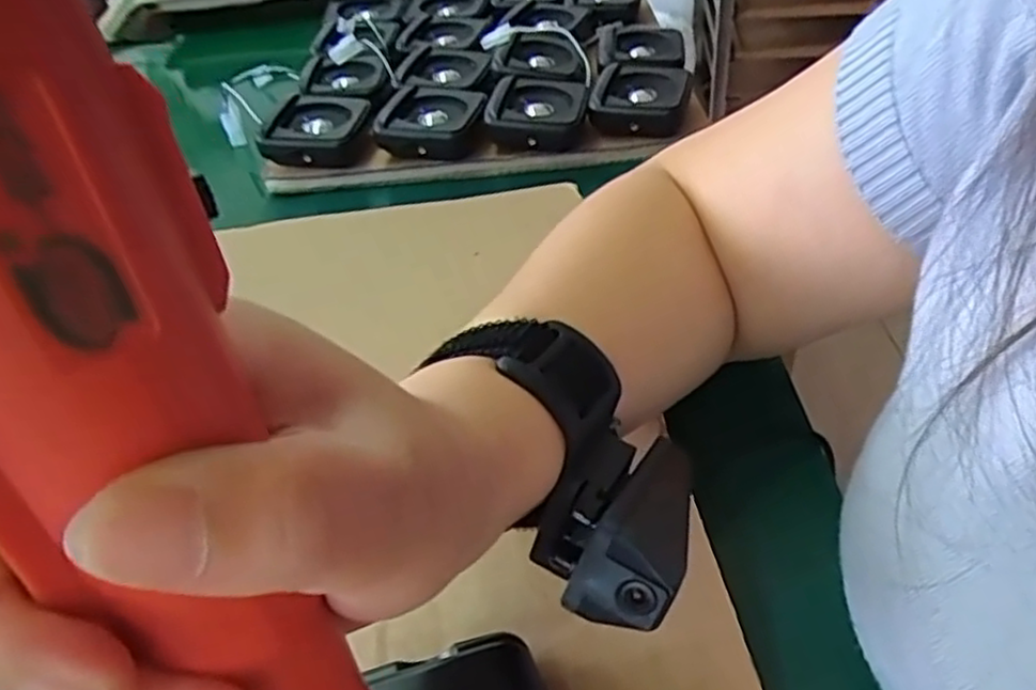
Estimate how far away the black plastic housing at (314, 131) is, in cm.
54.0
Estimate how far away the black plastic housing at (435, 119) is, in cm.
54.1
